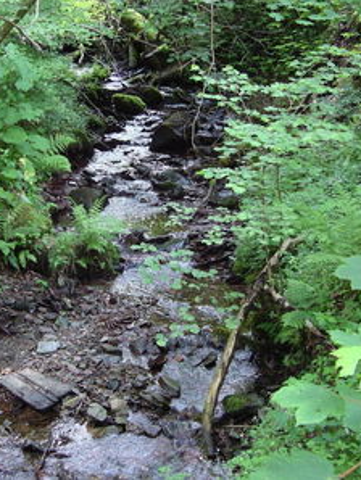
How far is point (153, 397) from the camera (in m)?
5.16
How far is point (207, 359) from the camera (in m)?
5.81
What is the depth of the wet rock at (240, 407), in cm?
484.6
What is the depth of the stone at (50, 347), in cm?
583.6
